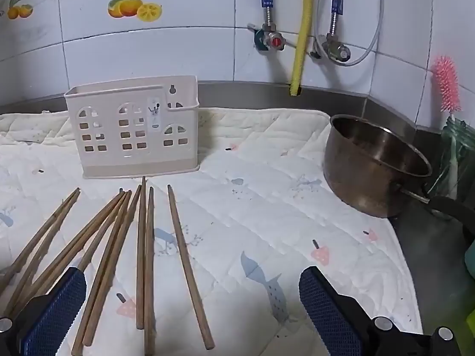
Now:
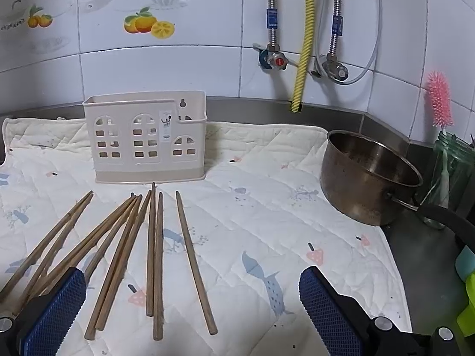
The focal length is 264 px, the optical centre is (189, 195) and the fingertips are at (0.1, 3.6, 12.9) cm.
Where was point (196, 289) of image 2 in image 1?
[190, 297]
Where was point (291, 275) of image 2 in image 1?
[294, 277]
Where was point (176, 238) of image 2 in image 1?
[168, 238]
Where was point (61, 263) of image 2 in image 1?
[47, 270]
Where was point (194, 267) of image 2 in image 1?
[188, 271]
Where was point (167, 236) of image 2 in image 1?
[158, 237]
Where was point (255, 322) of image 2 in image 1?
[255, 333]
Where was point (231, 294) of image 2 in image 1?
[229, 301]
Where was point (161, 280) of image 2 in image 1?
[152, 287]
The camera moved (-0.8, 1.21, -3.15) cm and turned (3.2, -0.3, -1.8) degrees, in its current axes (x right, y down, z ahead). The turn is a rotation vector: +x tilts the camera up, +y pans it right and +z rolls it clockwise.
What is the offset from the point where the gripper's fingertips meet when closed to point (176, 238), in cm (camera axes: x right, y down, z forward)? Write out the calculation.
Same point in image 1: (168, 238)
Lens distortion: small
Without the rotation = (168, 238) rotated by (-3.2, 0.3, 1.8) degrees = (168, 253)
Parallax in y = 253 - 238 = 15 px
Pixels from centre = 253 - 195 = 58 px
Depth = (focal length * move down - pixels from centre * move ahead) / parallax = (264 * 1.21 - 58 * (-3.15)) / 15 = (319.44 - (-182.7)) / 15 = 502.14 / 15 = 33.5 cm
Right of the camera = (x - centre x) * depth / focal length = (176 - 189) * 33.5 / 264 = -1.6 cm
Down from the camera = (y - centre y) * depth / focal length = (238 - 195) * 33.5 / 264 = 5.5 cm
From the fingertips = (right, down, depth) - fingertips = (-1.6, 5.5, 33.5) - (0.1, 3.6, 12.9) = (-1.7, 1.9, 20.6) cm
Is that point where the fingertips would close? no
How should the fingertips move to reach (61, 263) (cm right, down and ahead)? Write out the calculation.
Same point in image 1: (47, 270)
Lens distortion: too large to triangulate
Depth ≈ 28.4 cm
Right of the camera ≈ -15.5 cm
Down from the camera ≈ 8.2 cm
From the fingertips = (right, down, depth) - fingertips = (-15.5, 8.2, 28.4) - (0.1, 3.6, 12.9) = (-15.6, 4.6, 15.5) cm
Is that point where the fingertips would close? no
